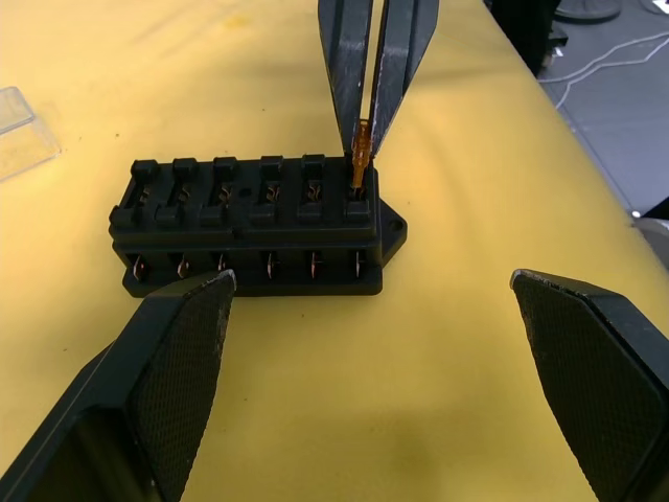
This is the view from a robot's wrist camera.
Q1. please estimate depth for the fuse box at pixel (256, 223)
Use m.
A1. Close to 0.127 m.

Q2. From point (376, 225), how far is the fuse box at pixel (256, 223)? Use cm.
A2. Straight line: 3.7 cm.

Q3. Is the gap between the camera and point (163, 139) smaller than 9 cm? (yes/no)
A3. no

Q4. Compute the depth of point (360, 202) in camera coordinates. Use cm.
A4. I'd say 12.5 cm.

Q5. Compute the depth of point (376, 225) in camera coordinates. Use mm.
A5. Maybe 127 mm.

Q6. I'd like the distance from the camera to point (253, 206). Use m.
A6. 0.130 m, roughly.

